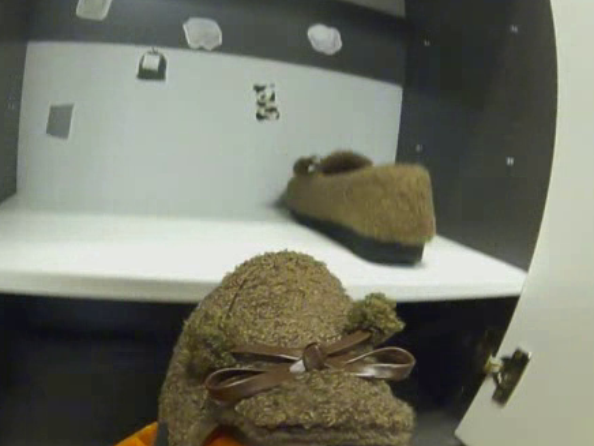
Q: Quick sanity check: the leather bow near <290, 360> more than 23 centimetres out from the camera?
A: no
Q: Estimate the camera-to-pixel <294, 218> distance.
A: 49 centimetres
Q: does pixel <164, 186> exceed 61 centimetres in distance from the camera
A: no
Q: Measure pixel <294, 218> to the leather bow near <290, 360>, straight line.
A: 36 centimetres
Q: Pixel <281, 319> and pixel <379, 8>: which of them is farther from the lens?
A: pixel <379, 8>
